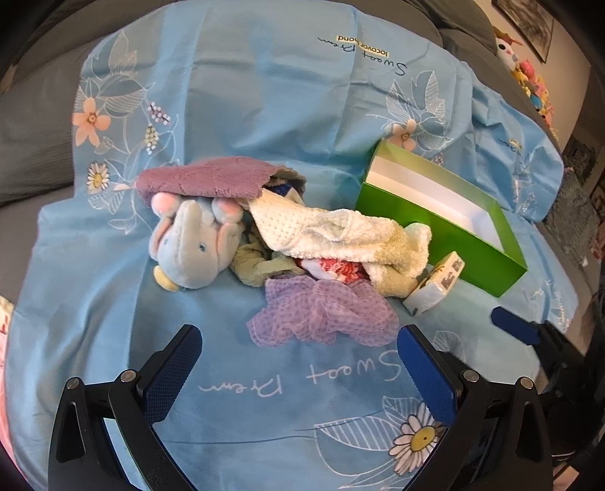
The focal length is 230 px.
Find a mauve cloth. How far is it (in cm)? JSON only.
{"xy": [305, 307], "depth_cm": 14.4}
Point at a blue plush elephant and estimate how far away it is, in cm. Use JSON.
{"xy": [194, 243], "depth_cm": 17.4}
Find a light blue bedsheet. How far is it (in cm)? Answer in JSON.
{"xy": [259, 79], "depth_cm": 28.4}
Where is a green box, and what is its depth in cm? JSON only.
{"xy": [406, 188], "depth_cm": 40.0}
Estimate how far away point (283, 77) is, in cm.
28.6
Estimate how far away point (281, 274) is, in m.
0.205
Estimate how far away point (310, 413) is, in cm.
15.3
